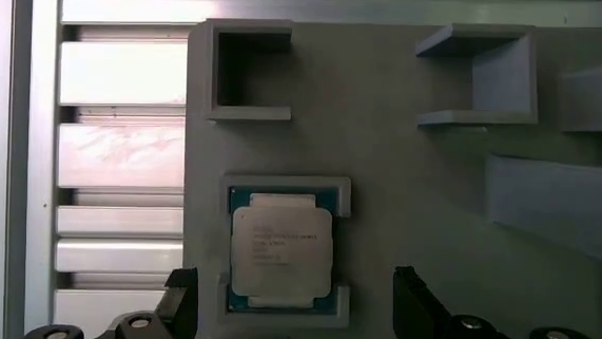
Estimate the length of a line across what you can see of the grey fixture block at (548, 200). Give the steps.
Physical span ≈ 2.9 cm
Edges: (545, 237), (553, 163)
Apparent span = √((553 - 545)² + (237 - 163)²) = 74 px
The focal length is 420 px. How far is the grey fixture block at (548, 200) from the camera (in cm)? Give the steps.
Distance from the camera = focal length × physical span / apparent span = 420 × 2.9 / 74 = 16.5 cm
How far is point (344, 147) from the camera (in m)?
0.195
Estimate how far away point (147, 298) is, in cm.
19.9
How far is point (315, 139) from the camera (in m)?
0.195
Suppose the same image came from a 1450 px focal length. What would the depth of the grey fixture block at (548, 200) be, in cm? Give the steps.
Distance from the camera = focal length × physical span / apparent span = 1450 × 2.9 / 74 = 56.8 cm
